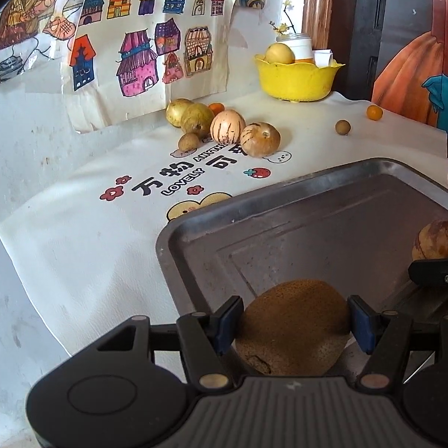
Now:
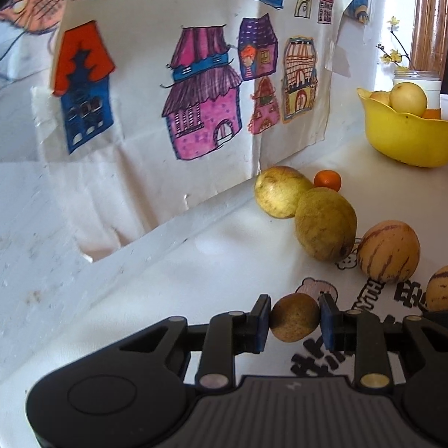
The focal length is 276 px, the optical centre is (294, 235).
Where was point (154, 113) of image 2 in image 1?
[112, 74]
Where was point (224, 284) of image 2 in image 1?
[141, 152]
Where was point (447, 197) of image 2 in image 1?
[308, 114]
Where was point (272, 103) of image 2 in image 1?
[177, 66]
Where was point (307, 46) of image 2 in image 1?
[203, 31]
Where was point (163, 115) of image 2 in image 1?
[117, 75]
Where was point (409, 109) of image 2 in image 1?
[276, 59]
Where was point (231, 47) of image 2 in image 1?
[150, 39]
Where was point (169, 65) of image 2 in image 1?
[119, 51]
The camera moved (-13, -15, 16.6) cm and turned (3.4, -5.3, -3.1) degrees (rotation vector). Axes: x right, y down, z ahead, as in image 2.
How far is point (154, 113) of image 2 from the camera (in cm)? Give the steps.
Match in image 1: (112, 74)
Lens distortion: too large to triangulate
Depth by eye: about 16.3 cm
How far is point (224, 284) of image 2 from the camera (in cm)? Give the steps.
Match in image 1: (141, 152)
Lens distortion: too large to triangulate
Depth by eye: about 20.7 cm
